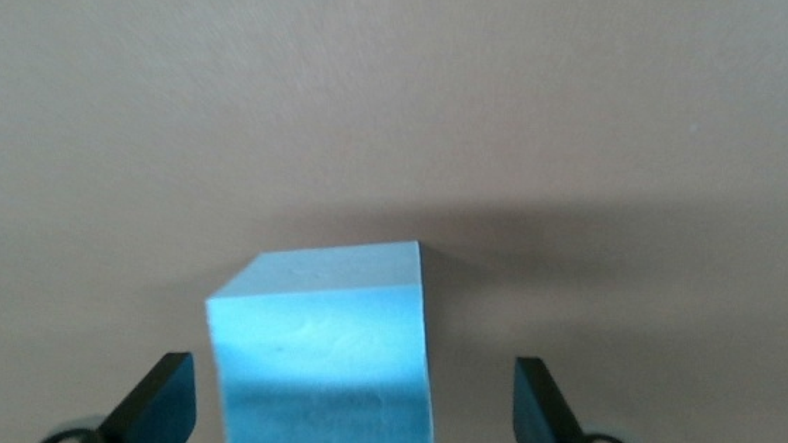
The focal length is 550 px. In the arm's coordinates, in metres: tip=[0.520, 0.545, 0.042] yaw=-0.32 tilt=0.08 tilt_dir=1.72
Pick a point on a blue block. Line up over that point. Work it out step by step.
Blue block: pixel (322, 370)
Spot straight below the gripper: (358, 367)
Gap right in the picture: about -0.008 m
Gap up in the picture: about 0.007 m
Picture right, in the arm's axes = (cos(yaw), sin(yaw)) = (cos(-0.32), sin(-0.32)) = (0.949, -0.315)
Picture up, in the arm's axes = (-sin(yaw), cos(yaw)) = (0.315, 0.949)
Move = gap right * picture right + gap up * picture up = -0.008 * (0.949, -0.315) + 0.007 * (0.315, 0.949) = (-0.005, 0.009) m
Target = tip + move = (0.520, 0.545) + (-0.005, 0.009) = (0.515, 0.554) m
Distance to move = sqrt((-0.005)^2 + 0.009^2) = 0.010 m
Lined up before the move (within 0.02 m)? 0.010 < 0.02, so yes
